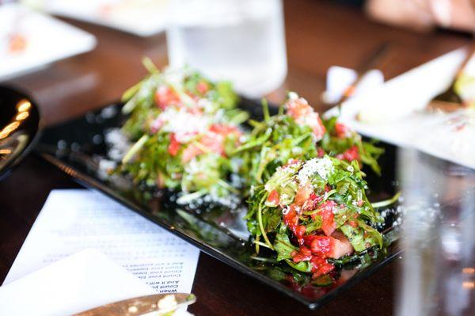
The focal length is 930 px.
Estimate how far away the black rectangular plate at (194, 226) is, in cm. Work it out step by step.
Endpoints: (38, 153), (397, 208)
Real size ≈ 14.4 cm
Size in the image = √((397 - 38)² + (208 - 153)²) = 363 px
Distance = focal length × real size / size in the image = 930 × 14.4 / 363 = 36.9 cm
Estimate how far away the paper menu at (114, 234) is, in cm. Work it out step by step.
Endpoints: (23, 243), (200, 252)
Real size ≈ 6.9 cm
Size in the image = √((200 - 23)² + (252 - 243)²) = 177 px
Distance = focal length × real size / size in the image = 930 × 6.9 / 177 = 36.3 cm
